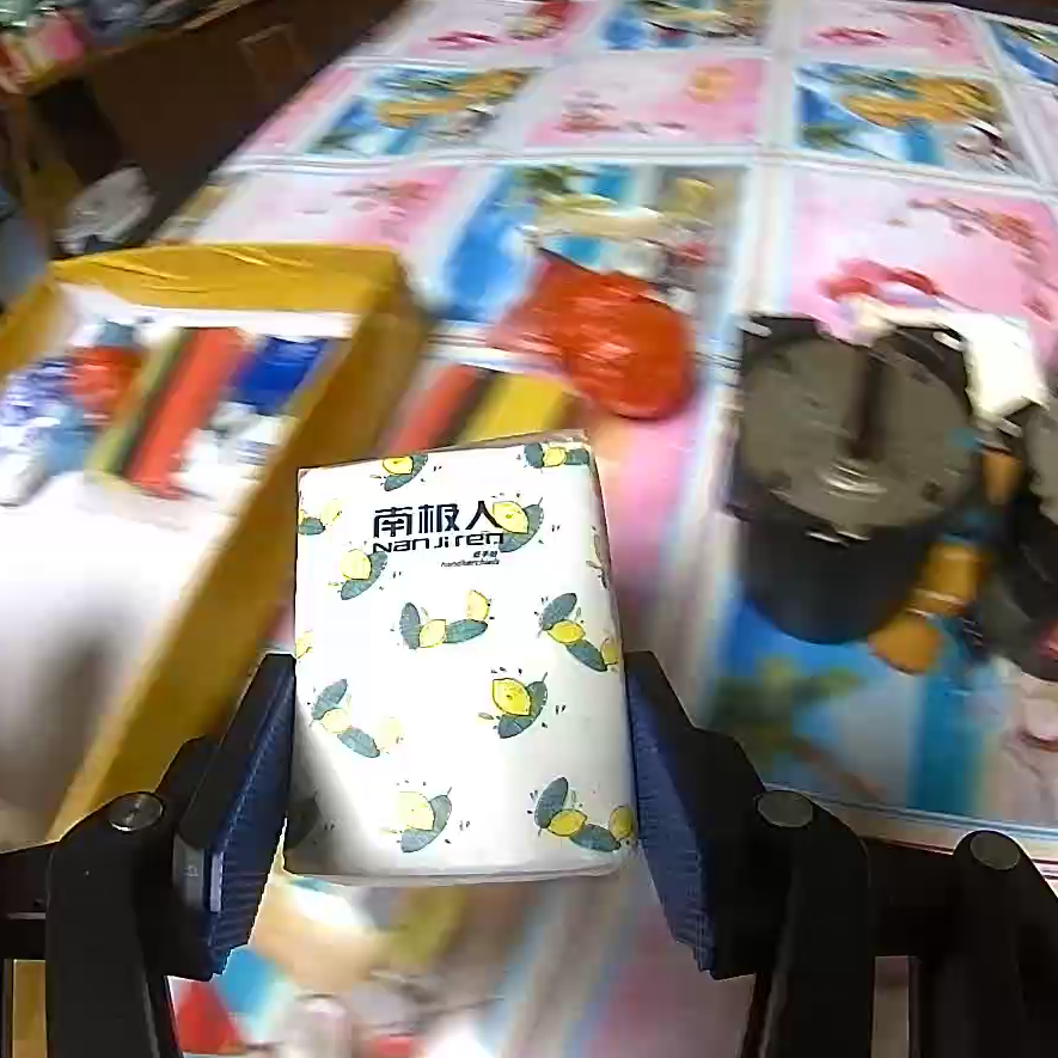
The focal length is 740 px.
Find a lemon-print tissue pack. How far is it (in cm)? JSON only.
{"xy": [459, 655], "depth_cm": 10.8}
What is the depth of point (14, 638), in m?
0.248
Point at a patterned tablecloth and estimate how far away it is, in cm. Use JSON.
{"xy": [864, 237], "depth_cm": 25.5}
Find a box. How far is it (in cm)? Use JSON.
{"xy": [233, 273], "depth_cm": 30.6}
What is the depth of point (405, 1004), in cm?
14.5
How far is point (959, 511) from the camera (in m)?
0.128
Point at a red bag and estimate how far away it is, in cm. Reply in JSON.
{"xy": [601, 344], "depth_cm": 21.6}
